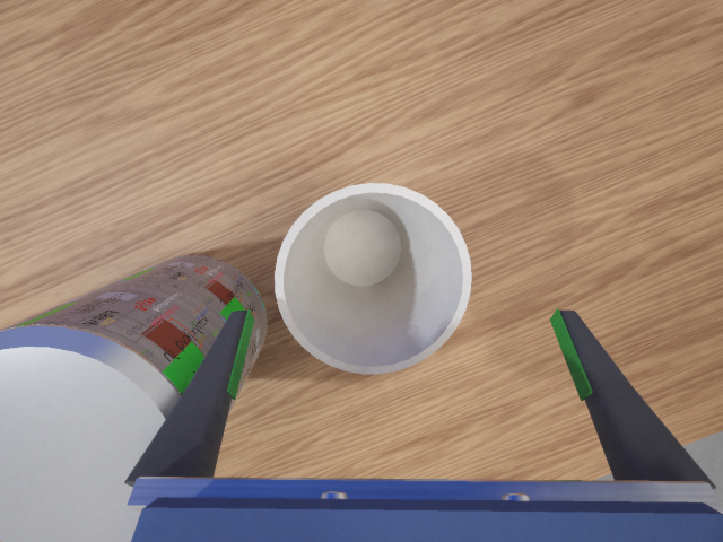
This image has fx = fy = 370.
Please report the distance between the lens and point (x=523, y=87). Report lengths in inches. 7.5 in.
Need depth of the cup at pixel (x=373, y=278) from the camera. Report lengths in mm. 204 mm.
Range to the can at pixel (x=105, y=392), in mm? 97 mm.
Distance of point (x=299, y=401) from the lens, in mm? 223 mm.
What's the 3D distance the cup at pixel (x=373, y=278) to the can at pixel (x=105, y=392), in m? 0.132 m.
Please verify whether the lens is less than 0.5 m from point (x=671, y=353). Yep.
